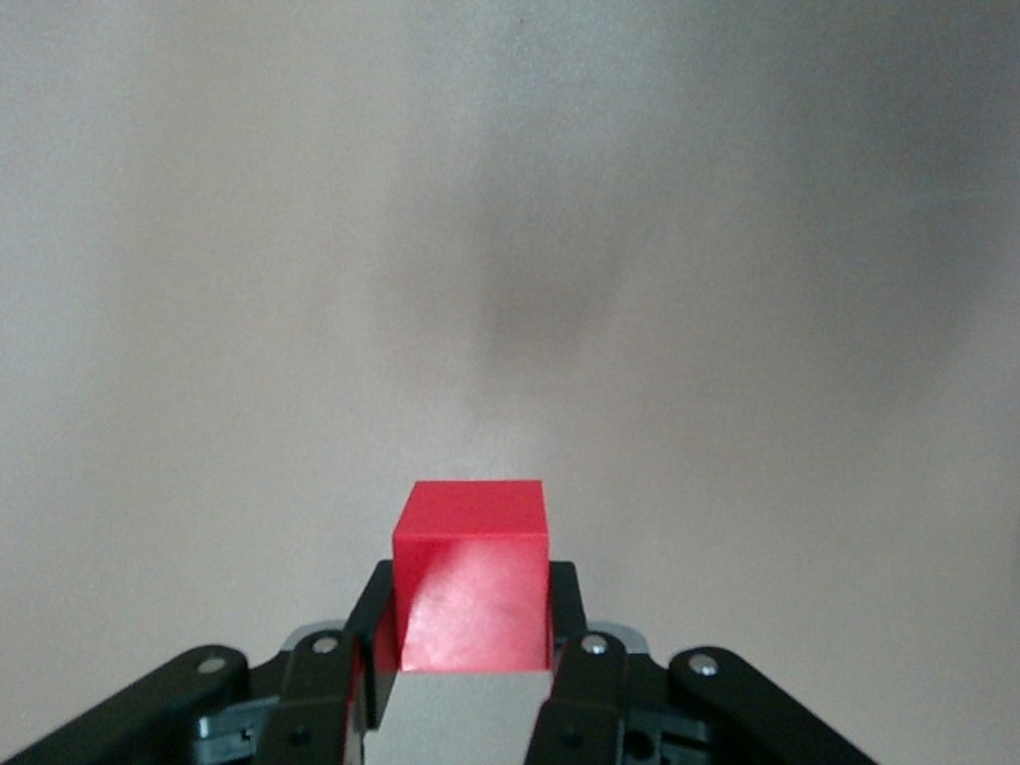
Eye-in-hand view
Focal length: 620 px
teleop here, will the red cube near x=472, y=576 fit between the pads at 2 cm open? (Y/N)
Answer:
N.
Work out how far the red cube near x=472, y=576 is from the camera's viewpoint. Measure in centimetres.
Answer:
13.6 cm.
